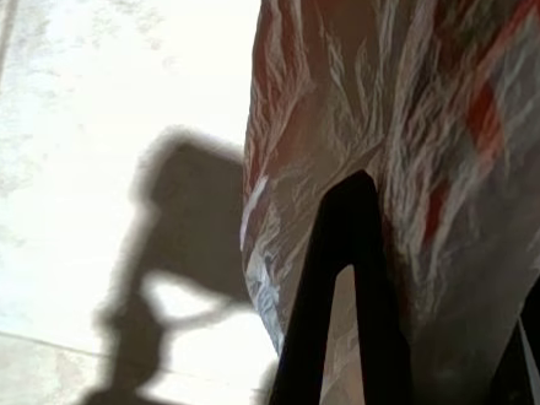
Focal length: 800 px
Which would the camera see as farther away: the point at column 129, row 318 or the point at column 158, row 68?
The point at column 129, row 318 is farther.
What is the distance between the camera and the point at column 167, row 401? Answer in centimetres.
Estimated at 51.2 cm.
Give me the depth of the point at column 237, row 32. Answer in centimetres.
The point at column 237, row 32 sits about 37.5 cm away.
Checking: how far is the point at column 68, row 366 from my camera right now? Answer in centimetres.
Approximately 49.3 cm.
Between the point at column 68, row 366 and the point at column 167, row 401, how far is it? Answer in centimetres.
My estimate is 6.5 cm.
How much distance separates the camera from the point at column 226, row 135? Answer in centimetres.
About 40.6 cm from the camera.
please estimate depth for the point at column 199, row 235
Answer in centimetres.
Roughly 43.9 cm from the viewpoint.
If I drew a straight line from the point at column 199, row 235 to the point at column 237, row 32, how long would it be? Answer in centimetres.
Somewhere around 11.7 cm.
